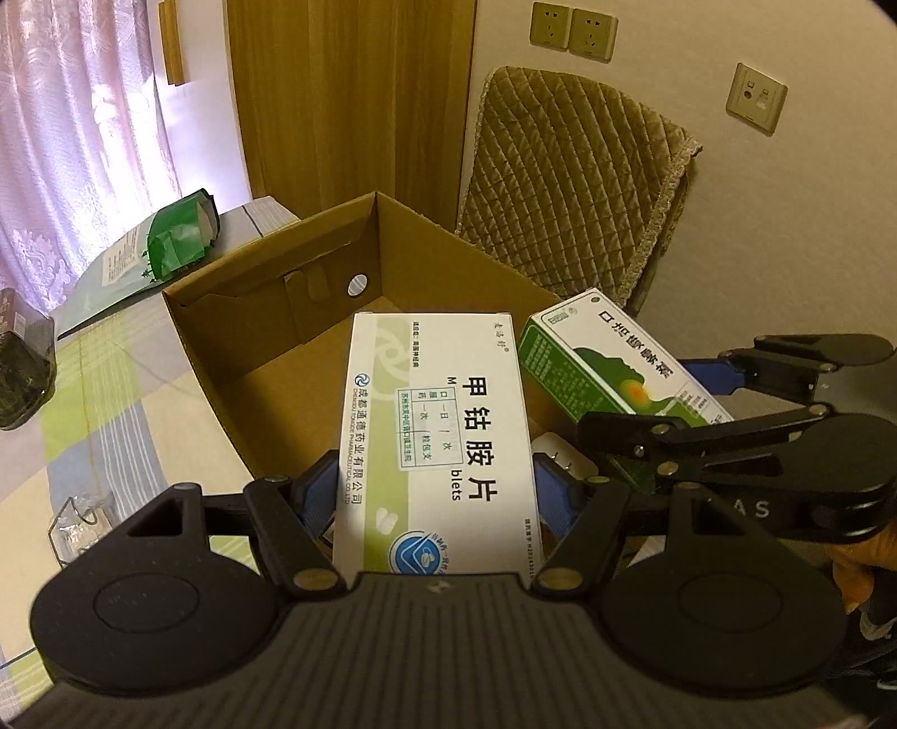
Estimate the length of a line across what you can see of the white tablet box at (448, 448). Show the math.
True span ≈ 6.7 cm
Opposite edges: (340, 447), (529, 449)
Span in pixels = √((529 − 340)² + (449 − 447)²) = 189 px
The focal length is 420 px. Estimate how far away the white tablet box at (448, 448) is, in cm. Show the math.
Depth = focal length × true span / span in pixels = 420 × 6.7 / 189 = 14.9 cm
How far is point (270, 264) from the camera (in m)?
0.320
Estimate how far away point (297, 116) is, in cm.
56.2
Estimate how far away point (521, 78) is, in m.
0.622
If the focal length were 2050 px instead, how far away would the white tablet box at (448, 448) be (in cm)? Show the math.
Depth = focal length × true span / span in pixels = 2050 × 6.7 / 189 = 72.7 cm
